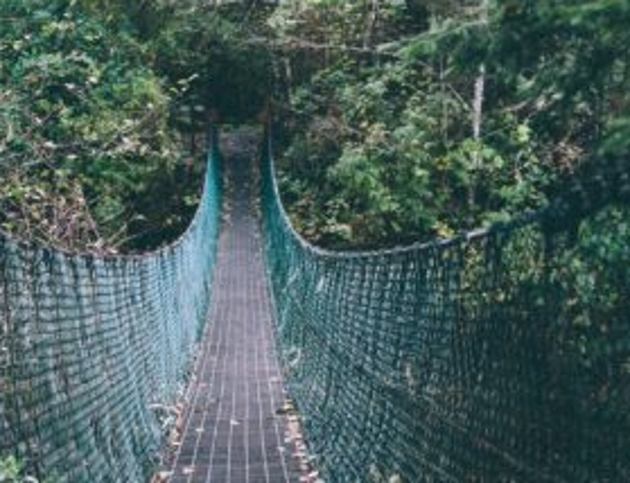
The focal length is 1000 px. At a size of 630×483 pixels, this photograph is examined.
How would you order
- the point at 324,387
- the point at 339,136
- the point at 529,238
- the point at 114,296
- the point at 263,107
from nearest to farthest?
the point at 529,238, the point at 114,296, the point at 324,387, the point at 339,136, the point at 263,107

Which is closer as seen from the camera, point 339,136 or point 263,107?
point 339,136

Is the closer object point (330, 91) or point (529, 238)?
point (529, 238)

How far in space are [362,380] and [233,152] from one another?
656 inches

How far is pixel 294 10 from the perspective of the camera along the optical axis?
1502 cm

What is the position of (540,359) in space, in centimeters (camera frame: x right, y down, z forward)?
(60, 32, 270)

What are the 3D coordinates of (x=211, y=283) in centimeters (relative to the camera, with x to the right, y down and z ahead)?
(-140, 56, 1348)

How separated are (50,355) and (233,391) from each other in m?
4.35

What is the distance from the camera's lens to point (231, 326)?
11175 mm

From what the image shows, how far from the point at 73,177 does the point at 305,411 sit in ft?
20.2

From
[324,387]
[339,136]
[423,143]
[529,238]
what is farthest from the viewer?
[339,136]

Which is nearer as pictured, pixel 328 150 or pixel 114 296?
pixel 114 296

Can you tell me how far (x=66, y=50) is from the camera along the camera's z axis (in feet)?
46.5

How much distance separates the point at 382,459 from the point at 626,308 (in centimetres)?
240

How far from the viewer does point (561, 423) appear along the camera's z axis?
2.55 meters

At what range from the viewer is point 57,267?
3843 mm

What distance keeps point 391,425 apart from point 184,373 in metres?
4.53

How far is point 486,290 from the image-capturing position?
288 centimetres

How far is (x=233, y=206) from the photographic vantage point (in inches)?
726

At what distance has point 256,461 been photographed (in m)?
5.80

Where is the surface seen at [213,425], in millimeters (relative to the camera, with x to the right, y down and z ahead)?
(-698, 1266, 6798)

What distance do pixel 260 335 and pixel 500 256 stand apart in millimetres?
8087

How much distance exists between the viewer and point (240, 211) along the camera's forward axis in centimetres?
1825
